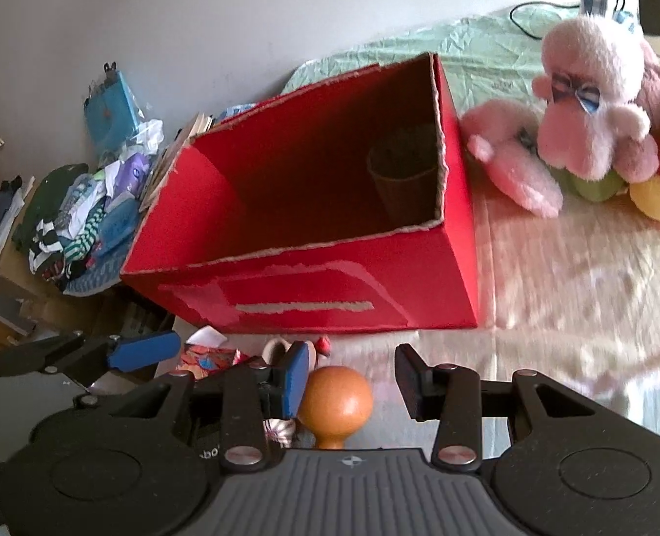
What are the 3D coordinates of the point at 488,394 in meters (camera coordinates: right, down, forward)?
(0.041, 0.033, 0.084)

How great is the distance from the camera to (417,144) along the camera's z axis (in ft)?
1.09

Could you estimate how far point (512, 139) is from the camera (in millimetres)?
258

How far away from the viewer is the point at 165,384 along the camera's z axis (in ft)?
0.27

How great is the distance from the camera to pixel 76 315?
1.08m

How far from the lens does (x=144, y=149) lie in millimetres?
823

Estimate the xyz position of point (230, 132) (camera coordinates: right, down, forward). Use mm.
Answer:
(-110, -146, 367)

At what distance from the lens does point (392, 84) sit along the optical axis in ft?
0.94

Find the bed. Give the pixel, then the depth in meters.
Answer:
(597, 286), 0.221 meters

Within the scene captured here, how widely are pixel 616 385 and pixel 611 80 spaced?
0.20 m

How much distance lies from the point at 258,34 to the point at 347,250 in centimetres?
66.5

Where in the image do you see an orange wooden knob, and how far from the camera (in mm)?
[336, 401], 230 mm

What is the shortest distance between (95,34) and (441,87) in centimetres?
92.5

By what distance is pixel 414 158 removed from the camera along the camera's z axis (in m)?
0.34

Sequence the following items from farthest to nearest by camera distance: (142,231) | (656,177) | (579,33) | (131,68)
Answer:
(131,68) → (142,231) → (656,177) → (579,33)

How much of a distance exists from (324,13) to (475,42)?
296 millimetres

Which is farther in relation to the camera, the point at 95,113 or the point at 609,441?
the point at 95,113

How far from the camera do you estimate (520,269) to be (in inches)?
10.33
